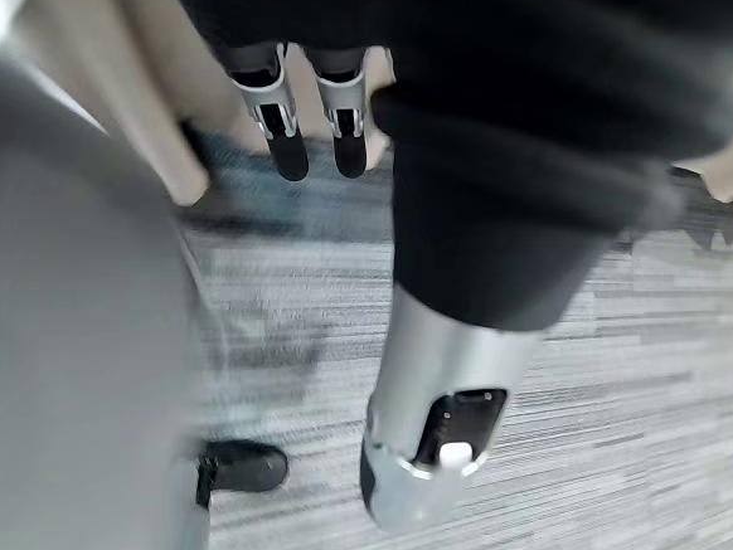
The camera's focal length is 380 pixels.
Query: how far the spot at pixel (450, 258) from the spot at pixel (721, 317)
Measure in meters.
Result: 1.243
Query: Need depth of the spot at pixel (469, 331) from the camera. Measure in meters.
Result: 0.085
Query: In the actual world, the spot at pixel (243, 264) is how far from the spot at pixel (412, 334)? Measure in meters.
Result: 0.513
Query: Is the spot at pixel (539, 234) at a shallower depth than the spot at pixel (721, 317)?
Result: Yes
